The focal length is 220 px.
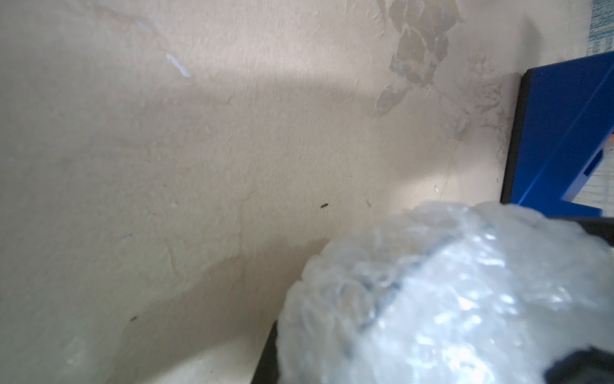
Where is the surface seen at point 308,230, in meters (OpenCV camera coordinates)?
(0.000, 0.019, 0.117)

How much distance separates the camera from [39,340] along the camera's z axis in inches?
2.74

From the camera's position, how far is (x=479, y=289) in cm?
6.6

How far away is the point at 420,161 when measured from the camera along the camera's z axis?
0.530 ft

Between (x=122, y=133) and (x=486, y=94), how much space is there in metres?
0.262

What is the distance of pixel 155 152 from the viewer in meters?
0.078

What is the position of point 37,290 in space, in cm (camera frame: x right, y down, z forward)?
(-8.4, 2.9, 6.8)

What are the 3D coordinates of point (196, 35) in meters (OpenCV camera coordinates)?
(-0.040, -0.053, 0.080)

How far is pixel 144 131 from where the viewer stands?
75 millimetres

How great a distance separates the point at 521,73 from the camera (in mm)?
231

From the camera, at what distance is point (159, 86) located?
0.249 feet

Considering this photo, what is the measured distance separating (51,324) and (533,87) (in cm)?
37.8

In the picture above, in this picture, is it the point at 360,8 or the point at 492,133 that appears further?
the point at 492,133

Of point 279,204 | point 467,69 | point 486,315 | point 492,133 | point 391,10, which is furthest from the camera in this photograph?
point 492,133

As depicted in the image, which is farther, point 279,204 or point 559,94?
point 559,94

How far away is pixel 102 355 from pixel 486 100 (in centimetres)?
29.5

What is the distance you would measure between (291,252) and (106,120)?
0.087 meters

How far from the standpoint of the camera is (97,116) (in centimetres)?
6.9

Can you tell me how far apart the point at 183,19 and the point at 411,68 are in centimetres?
13.0

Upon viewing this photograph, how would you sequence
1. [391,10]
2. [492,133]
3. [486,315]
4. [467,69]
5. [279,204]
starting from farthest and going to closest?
[492,133]
[467,69]
[391,10]
[279,204]
[486,315]

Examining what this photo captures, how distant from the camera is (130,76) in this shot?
72mm

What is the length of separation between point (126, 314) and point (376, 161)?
136 mm
